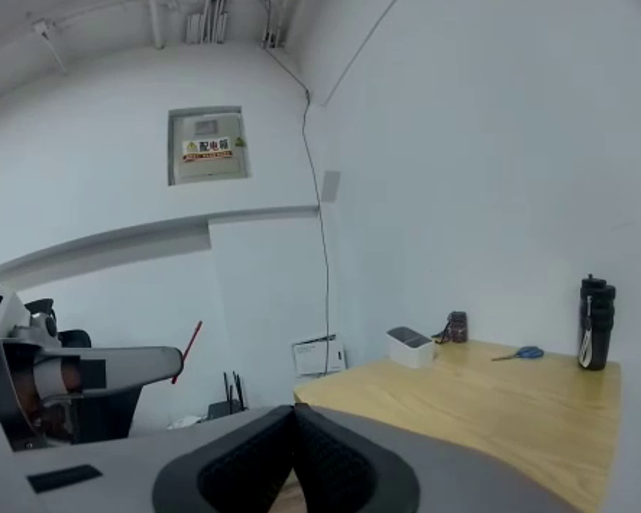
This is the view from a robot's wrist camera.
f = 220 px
<question>camera to the spot at pixel (175,238) longer than camera to the box at (413,347)? Return a boolean.</question>
<answer>true</answer>
<question>Need depth of the spot at pixel (126,384) from the camera. (in centimetres) Round it. Leave out the unit.</question>
<answer>9</answer>
<question>From the viewpoint of this shot, is the spot at pixel (295,294) under 61cm away? Return a boolean.</question>
<answer>false</answer>
<question>Along the viewing direction, how far away is the spot at pixel (400,107), in centimetres? Round it. Leave out the unit.</question>
<answer>83</answer>
<question>What is the true 3D distance from the spot at pixel (175,238) to the box at (413,347), in centimetres? Round it. Leave out the unit.</question>
<answer>125</answer>
